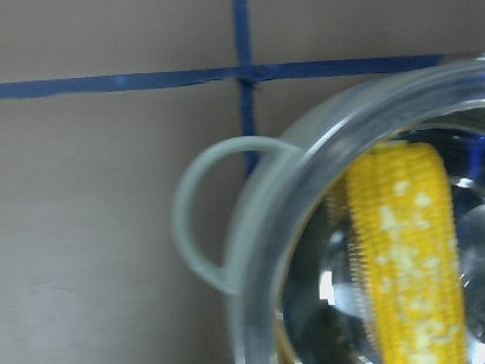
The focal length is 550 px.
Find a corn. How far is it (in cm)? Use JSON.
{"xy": [398, 184], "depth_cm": 30.6}
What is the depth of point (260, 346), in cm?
27.0
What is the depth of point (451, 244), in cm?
31.7
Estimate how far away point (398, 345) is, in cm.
32.1
